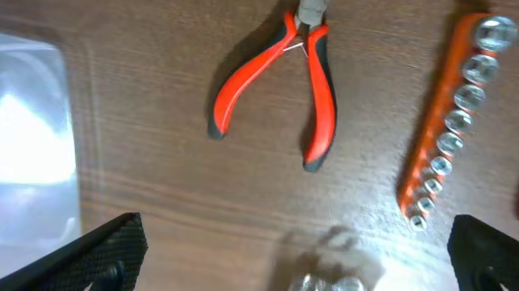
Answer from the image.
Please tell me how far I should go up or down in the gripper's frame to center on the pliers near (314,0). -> 0.056 metres up.
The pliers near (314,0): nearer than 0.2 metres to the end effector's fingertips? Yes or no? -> Yes.
